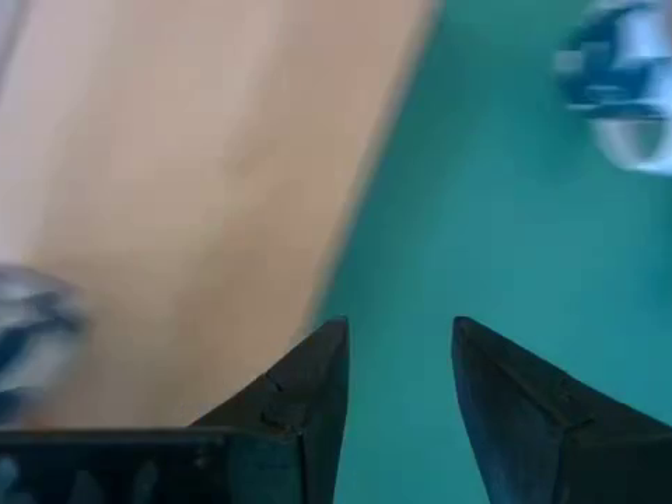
Q: The surface at (188, 109) or the surface at (580, 241): which one is farther away from the camera?
A: The surface at (580, 241)
Q: Give me the depth of the surface at (531, 98). Answer in centimetres.
A: 28.4 cm
Q: Using depth, how far is the surface at (104, 45) from the surface at (268, 109), in centimetres?
A: 8.9 cm
Q: I want to know how far the surface at (366, 462) is from the camera. Answer in centimetres.
A: 30.7 cm
Q: From where the camera stands, is the surface at (268, 109) or the surface at (511, 319) closer?
A: The surface at (268, 109)
Q: Given 20 cm, is the surface at (104, 45) nearer the camera than that?
A: No
Q: Next, the distance between the surface at (188, 109) and the surface at (580, 241). Answer in centimetres.
A: 25.5 cm
